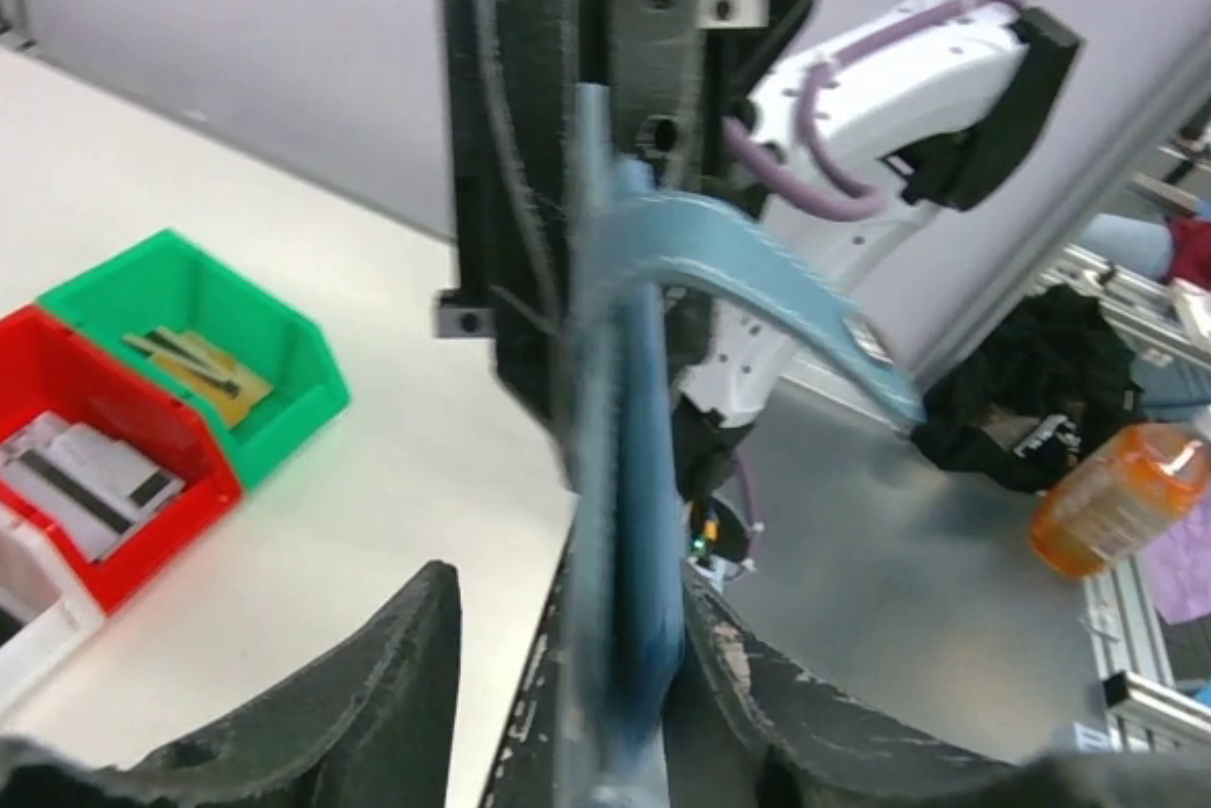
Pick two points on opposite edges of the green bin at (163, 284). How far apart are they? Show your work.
Physical size ≈ 18.2 cm
Edges: (113, 259), (311, 432)
Size in pixels = √((311 - 113)² + (432 - 259)²) = 263 px
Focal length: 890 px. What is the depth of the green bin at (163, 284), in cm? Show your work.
Distance = focal length · physical size / size in pixels = 890 · 18.2 / 263 = 61.6 cm
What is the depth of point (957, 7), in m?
0.44
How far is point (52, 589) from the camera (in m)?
0.50
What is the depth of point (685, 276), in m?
0.12
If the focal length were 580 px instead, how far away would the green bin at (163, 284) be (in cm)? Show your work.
Distance = focal length · physical size / size in pixels = 580 · 18.2 / 263 = 40.1 cm
